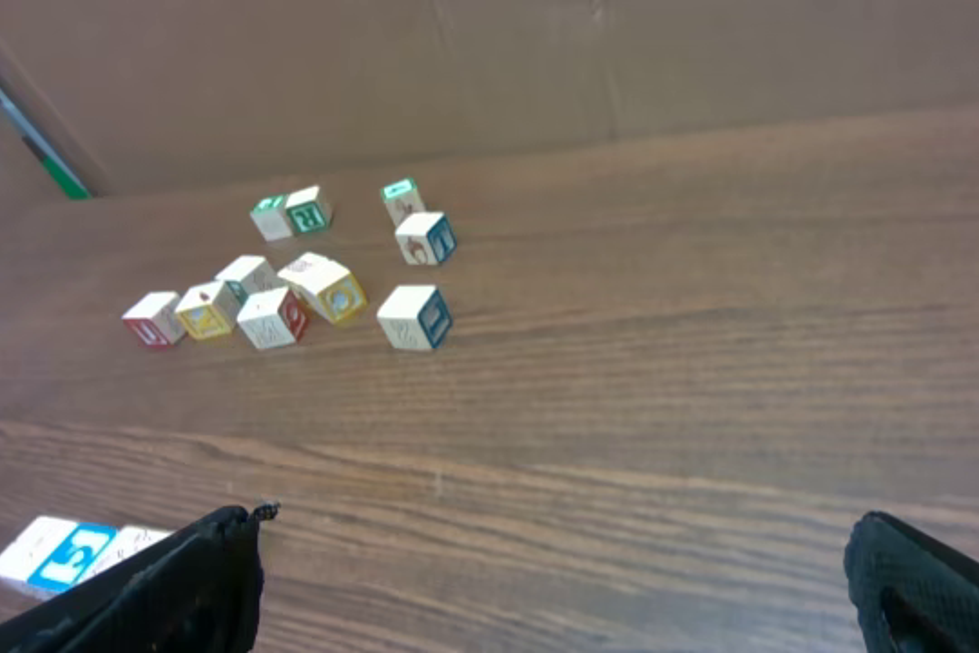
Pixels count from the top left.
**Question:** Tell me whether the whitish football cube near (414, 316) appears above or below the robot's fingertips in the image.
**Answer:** above

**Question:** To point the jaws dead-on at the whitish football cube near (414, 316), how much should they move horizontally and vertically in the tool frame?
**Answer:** left: 95 millimeters, then down: 73 millimeters

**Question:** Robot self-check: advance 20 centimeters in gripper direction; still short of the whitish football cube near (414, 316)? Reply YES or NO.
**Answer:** YES

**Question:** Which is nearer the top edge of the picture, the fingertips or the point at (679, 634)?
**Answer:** the fingertips

